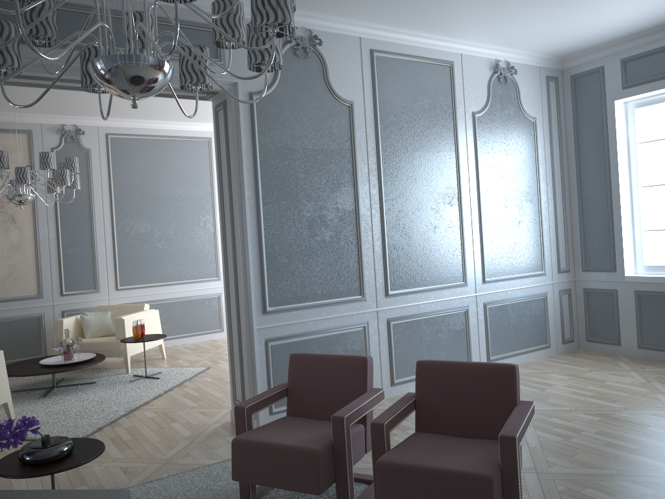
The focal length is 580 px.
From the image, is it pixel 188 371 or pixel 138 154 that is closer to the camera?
pixel 188 371

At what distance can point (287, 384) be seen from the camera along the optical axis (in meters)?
3.00

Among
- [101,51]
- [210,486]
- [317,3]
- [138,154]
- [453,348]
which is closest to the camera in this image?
[101,51]

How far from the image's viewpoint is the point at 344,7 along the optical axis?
386 centimetres

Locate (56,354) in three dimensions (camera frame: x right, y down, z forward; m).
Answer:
(-2.78, 1.16, 5.79)

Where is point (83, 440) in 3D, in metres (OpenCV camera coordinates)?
(-1.09, 0.88, 2.52)

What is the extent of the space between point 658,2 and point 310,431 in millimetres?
3864

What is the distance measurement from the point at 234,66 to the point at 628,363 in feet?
12.9

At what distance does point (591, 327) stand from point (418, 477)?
390 centimetres

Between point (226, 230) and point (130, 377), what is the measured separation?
7.87 ft

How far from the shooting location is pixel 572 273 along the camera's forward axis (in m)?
5.48

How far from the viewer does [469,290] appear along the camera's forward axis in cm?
473

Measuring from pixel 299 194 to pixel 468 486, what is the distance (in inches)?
91.5

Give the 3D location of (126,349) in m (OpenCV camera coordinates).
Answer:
(-2.01, 1.07, 5.62)

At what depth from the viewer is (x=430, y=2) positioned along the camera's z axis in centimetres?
388

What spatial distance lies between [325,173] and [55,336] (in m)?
3.58

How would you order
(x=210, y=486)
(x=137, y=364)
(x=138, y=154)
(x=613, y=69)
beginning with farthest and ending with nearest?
(x=138, y=154), (x=137, y=364), (x=613, y=69), (x=210, y=486)

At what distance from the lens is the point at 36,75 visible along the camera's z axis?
10.2 feet

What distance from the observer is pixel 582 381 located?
172 inches

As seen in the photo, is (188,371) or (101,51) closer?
(101,51)

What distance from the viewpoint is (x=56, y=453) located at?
2.29 meters

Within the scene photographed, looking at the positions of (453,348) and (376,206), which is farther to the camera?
(453,348)

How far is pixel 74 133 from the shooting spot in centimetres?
651
